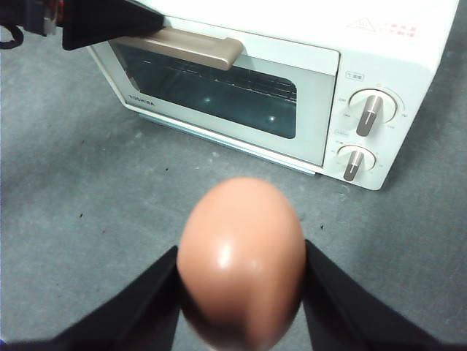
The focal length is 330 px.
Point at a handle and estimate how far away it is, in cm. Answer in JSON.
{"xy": [195, 47], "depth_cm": 27.2}
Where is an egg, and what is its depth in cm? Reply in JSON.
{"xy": [242, 256], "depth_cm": 9.3}
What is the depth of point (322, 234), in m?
0.37
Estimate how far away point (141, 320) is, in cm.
7.9
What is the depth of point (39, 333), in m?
0.36
